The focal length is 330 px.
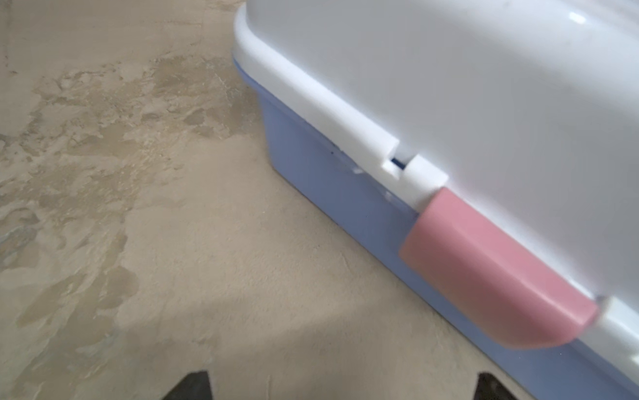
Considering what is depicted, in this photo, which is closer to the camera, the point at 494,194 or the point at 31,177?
the point at 494,194

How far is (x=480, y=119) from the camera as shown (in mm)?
83

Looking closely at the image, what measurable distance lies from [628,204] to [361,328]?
0.11 m

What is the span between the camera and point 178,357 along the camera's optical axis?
0.481 ft

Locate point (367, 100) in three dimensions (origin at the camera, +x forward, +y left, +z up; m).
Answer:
(0.106, -0.016, 0.030)

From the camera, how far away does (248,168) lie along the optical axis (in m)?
0.20

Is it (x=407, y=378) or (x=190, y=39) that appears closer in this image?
(x=407, y=378)

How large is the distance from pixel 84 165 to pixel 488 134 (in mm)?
212

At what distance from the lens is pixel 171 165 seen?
0.656 feet

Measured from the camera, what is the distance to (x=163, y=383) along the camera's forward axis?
142mm

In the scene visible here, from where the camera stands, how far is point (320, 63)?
11.3 cm

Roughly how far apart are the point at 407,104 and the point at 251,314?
114mm

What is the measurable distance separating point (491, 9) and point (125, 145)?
20.5 centimetres

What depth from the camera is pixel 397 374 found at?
14.4 cm

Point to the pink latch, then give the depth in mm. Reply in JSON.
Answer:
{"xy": [497, 271], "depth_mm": 88}

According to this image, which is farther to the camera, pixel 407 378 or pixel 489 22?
pixel 407 378

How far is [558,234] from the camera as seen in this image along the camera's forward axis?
0.08m

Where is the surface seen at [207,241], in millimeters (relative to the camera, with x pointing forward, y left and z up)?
(175, 58, -20)
